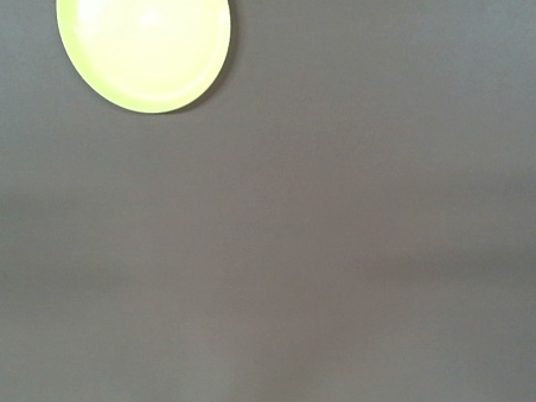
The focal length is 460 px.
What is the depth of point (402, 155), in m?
0.55
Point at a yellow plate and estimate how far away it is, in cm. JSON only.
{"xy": [145, 38], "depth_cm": 50.6}
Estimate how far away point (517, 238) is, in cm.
59.1
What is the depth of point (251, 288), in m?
0.62
